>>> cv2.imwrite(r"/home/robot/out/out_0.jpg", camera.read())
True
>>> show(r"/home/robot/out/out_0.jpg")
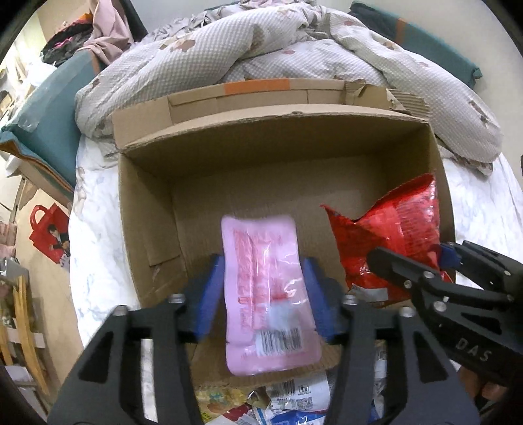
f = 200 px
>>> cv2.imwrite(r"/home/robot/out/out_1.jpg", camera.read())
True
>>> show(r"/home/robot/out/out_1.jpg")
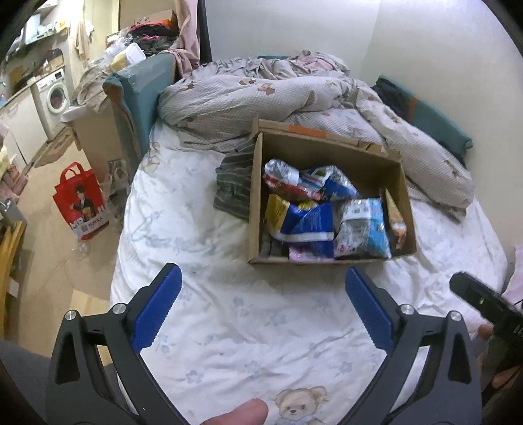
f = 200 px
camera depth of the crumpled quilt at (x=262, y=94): 45.0 cm
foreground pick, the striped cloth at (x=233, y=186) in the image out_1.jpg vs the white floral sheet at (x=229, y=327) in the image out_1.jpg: the white floral sheet
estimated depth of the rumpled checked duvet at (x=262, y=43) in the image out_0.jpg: 28.8 cm
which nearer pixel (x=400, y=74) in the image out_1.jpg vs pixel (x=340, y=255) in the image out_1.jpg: pixel (x=340, y=255) in the image out_1.jpg
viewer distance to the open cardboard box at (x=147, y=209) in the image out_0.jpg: 14.1 cm
